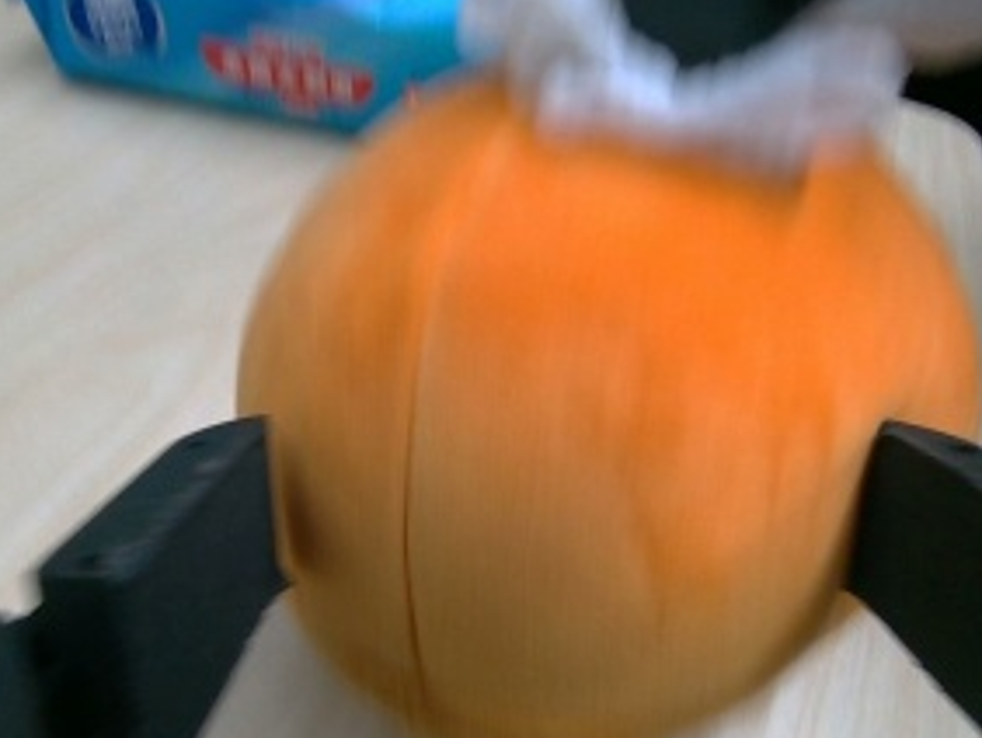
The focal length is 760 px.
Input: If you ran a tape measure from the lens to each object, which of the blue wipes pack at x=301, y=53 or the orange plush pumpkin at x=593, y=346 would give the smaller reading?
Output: The orange plush pumpkin.
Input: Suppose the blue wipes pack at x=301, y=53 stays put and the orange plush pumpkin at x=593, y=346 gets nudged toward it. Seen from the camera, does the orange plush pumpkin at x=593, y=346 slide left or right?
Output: Left.
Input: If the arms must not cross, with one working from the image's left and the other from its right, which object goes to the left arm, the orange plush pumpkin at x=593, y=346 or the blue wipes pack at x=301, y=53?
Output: The blue wipes pack.
